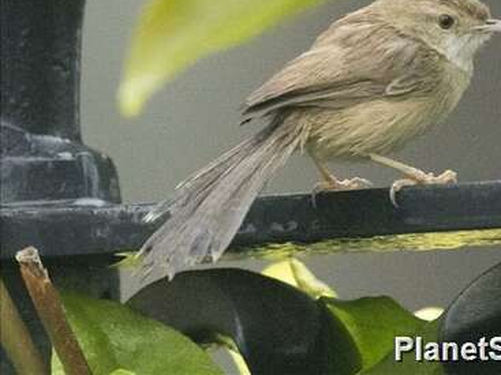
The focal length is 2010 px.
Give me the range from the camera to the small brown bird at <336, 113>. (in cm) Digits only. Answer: 49.6
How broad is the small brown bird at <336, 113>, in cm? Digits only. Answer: 4.3
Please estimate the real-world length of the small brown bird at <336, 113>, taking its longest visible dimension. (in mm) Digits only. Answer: 106
